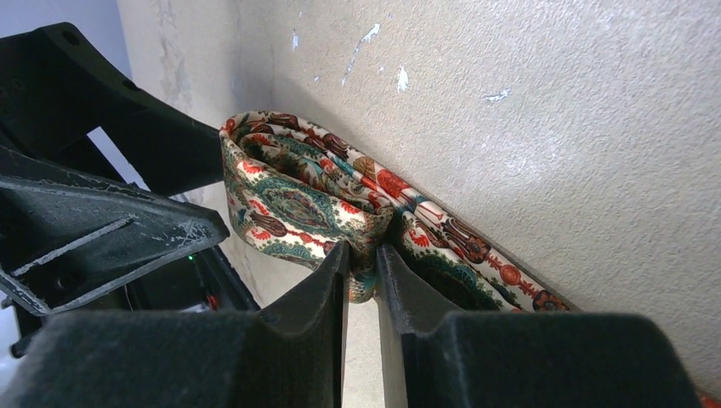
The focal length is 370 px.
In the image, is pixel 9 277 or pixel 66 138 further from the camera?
pixel 66 138

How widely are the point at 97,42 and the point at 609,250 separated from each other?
0.581 meters

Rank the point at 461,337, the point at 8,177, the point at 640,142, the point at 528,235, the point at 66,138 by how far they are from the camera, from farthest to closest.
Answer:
1. the point at 66,138
2. the point at 8,177
3. the point at 528,235
4. the point at 640,142
5. the point at 461,337

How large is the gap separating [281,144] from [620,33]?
0.421 ft

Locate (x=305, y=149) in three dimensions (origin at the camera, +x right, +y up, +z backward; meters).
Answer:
(-0.027, 0.027, -0.164)

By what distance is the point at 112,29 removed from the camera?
0.456 metres

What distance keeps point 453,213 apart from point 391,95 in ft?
0.155

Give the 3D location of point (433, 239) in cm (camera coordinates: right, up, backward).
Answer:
(2.2, -1.0, -12.4)

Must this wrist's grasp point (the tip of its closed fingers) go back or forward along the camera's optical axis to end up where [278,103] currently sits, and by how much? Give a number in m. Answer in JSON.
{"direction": "forward", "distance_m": 0.047}

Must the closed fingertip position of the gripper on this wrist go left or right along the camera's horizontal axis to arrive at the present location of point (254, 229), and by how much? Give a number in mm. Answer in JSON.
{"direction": "left", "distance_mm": 49}

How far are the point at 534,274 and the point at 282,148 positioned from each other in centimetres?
11.4

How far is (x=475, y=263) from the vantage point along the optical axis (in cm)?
11.4

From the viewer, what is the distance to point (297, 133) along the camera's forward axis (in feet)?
0.558

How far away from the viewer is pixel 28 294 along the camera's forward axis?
146mm

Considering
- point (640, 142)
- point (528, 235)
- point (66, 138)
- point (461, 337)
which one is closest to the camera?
point (461, 337)

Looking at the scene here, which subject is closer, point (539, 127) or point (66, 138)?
point (539, 127)

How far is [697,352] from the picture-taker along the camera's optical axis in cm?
8.1

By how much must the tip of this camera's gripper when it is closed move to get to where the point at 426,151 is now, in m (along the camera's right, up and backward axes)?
(0.022, 0.035, 0.024)

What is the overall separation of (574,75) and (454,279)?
66 mm

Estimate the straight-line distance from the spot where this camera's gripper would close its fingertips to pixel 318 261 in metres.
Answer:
0.021

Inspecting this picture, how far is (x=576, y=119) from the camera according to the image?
0.087 m

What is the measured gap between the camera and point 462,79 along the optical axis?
0.353 feet

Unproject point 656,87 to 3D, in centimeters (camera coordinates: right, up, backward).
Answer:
(5.9, 2.5, -7.4)

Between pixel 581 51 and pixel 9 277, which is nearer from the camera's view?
pixel 581 51

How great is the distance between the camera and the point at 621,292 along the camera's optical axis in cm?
8.9

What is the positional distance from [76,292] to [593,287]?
192 millimetres

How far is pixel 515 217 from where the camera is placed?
106mm
